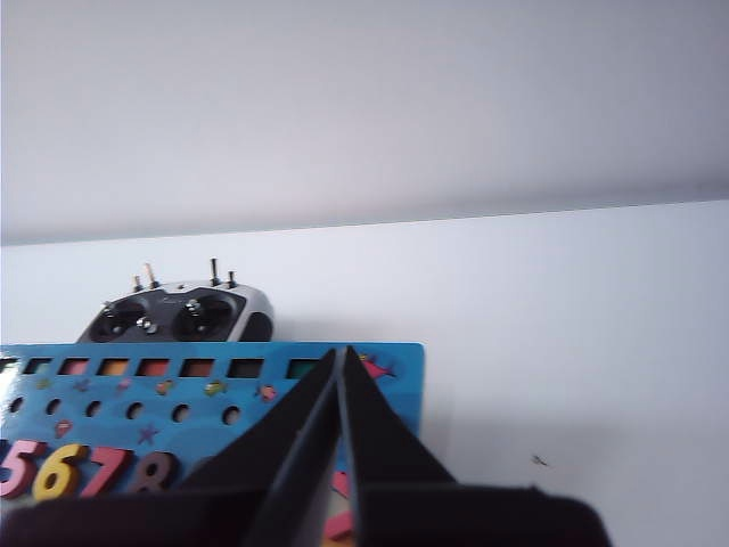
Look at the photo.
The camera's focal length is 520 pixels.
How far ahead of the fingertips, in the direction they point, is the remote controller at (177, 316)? 10.4 in.
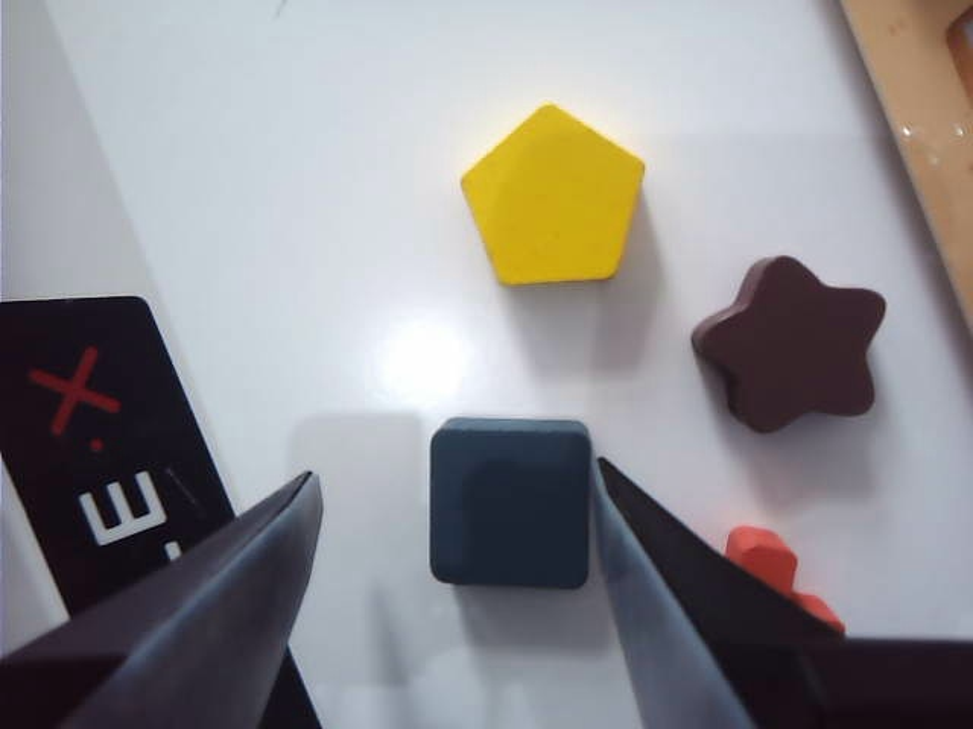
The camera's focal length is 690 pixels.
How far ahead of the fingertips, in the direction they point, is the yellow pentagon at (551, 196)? 0.8 in.
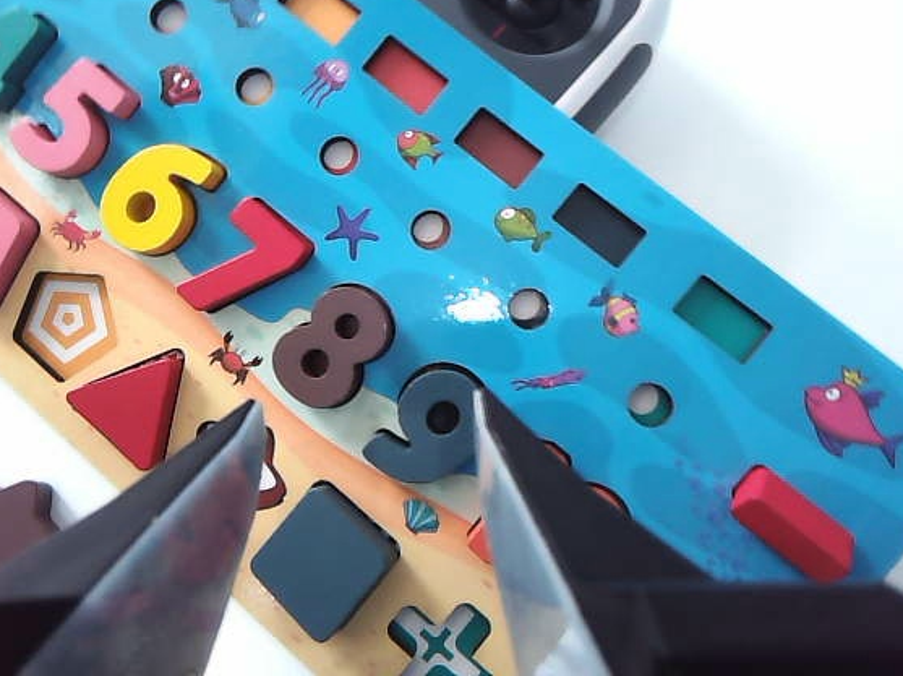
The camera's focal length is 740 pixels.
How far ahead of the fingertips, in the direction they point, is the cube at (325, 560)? 2.0 in.
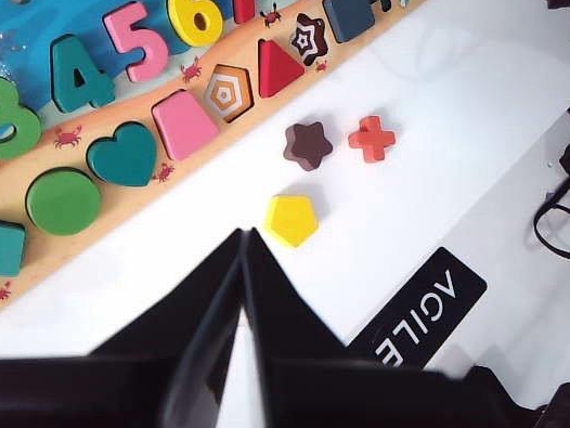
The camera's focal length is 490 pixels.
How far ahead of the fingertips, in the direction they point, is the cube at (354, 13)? 10.1 in.
